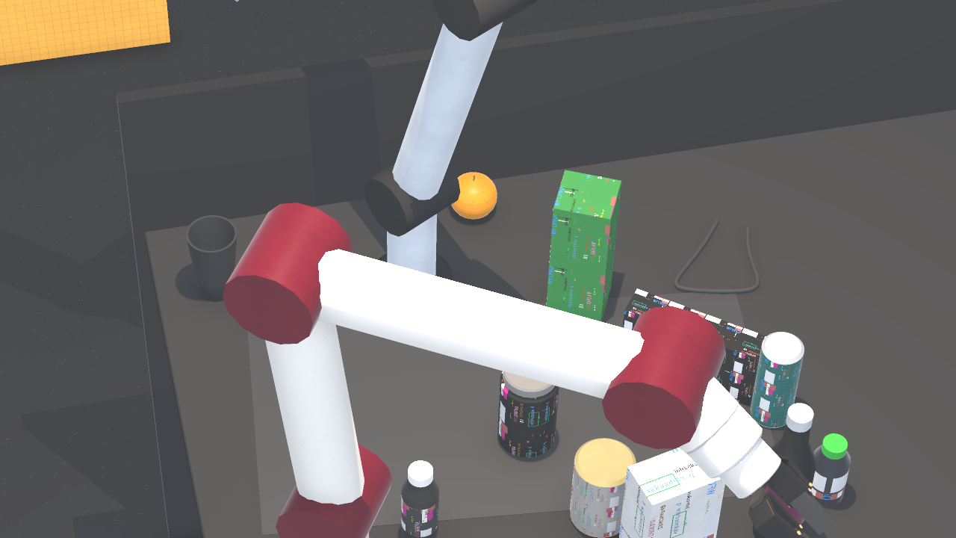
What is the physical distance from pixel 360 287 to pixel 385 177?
0.58m

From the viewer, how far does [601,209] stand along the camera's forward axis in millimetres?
3010

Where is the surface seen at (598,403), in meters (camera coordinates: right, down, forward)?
(0.154, 0.172, 3.067)

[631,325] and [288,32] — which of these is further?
[288,32]

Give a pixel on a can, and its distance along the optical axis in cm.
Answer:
[600,486], 284.7 cm

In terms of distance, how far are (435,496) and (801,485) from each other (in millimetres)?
525

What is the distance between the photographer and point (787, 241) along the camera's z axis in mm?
3266

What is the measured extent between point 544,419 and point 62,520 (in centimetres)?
130.1

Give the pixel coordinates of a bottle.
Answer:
(830, 470)

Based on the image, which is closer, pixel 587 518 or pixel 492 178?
pixel 587 518

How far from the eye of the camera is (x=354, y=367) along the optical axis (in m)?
3.10

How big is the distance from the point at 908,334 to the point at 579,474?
1.845 feet

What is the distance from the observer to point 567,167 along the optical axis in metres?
3.50

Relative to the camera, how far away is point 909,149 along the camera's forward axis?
3.39 meters

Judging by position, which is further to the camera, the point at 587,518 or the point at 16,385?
the point at 16,385

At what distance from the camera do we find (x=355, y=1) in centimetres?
485.5

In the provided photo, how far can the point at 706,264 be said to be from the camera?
3234 millimetres

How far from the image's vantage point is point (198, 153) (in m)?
3.31

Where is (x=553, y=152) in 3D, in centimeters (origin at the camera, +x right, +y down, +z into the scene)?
(10.9, -16.9, 347.0)
